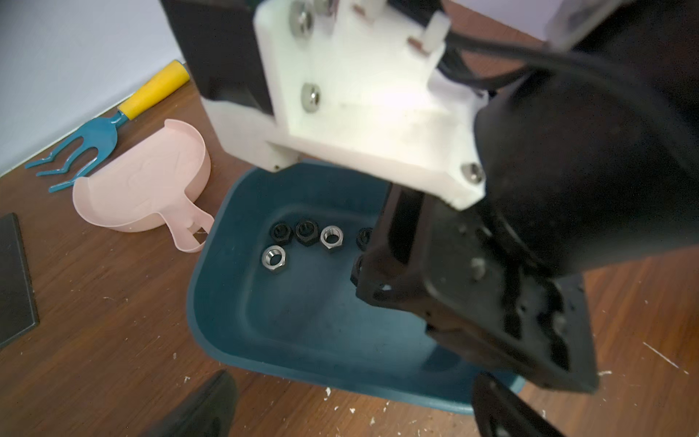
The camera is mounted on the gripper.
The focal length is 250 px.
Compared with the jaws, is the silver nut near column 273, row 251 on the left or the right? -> Left.
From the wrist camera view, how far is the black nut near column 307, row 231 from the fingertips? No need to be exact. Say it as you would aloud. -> Eighteen centimetres.
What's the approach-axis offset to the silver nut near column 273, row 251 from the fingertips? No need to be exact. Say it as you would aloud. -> Sixteen centimetres.
